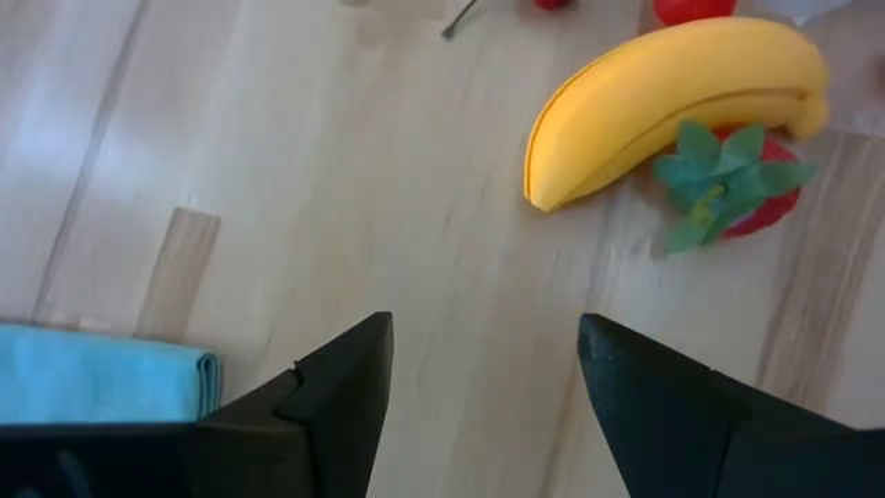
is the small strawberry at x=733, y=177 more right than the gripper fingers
Yep.

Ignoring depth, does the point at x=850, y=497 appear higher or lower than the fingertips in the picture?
Lower.

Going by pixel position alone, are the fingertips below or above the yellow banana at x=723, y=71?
Below.

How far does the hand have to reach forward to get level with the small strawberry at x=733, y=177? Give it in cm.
2.8

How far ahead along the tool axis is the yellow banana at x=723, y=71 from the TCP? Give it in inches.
1.6

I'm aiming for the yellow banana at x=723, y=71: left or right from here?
right

